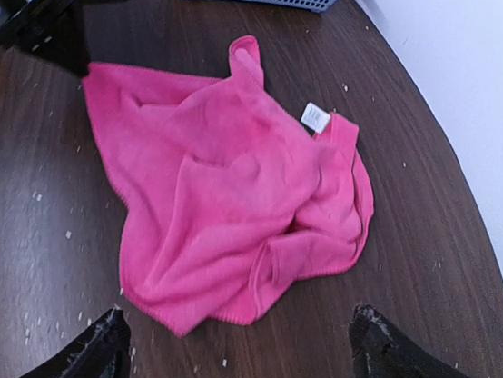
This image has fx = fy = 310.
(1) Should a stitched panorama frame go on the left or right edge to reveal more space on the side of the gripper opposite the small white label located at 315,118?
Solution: Left
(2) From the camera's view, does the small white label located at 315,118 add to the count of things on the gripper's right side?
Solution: Yes
